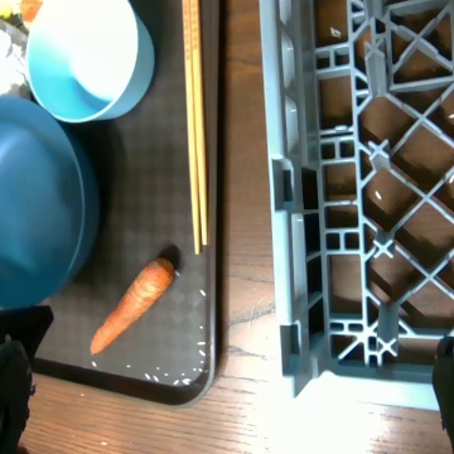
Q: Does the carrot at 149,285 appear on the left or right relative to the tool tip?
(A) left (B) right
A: A
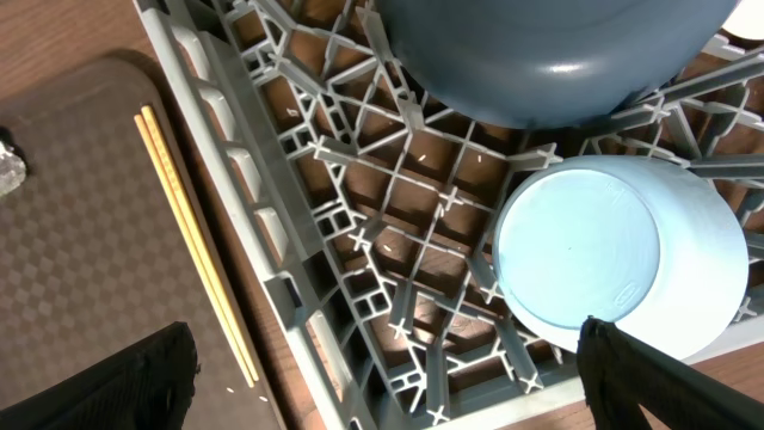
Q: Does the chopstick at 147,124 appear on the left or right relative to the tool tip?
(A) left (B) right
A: A
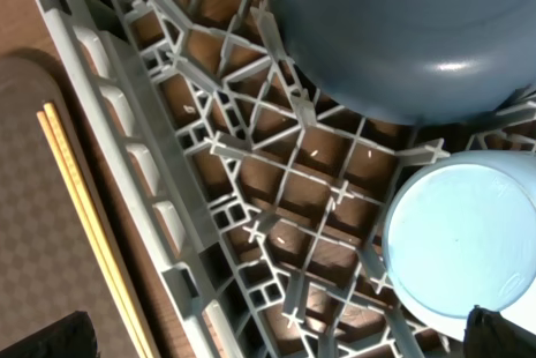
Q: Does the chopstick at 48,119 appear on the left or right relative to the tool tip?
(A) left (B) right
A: A
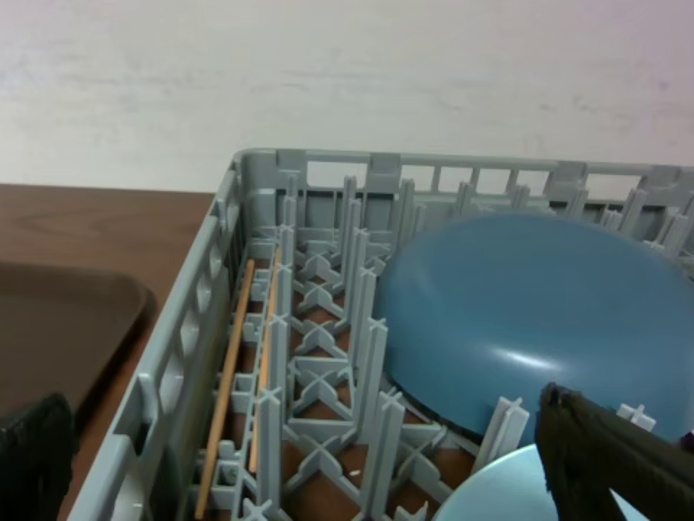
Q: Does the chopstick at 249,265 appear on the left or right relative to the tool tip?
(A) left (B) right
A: A
